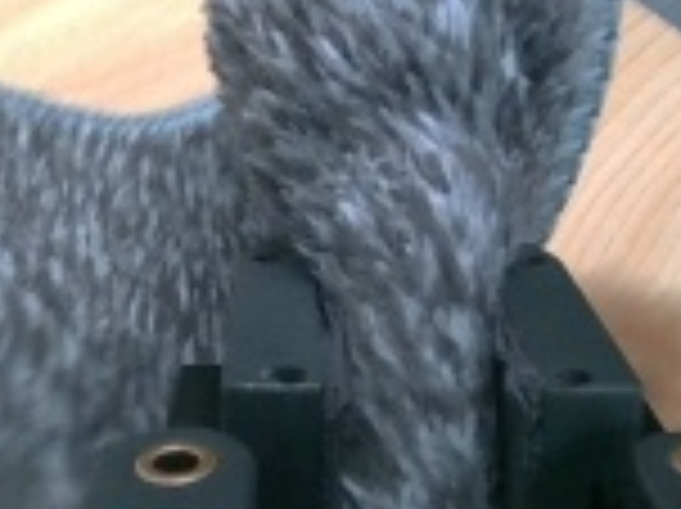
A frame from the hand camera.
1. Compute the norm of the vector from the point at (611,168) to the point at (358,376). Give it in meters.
0.251 m
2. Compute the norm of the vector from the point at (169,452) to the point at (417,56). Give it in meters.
0.048 m
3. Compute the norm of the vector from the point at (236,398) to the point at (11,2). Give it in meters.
0.257 m
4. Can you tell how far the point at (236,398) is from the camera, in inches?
3.2 in
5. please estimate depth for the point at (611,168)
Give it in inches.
12.8 in
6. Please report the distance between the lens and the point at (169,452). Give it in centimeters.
7.8 cm
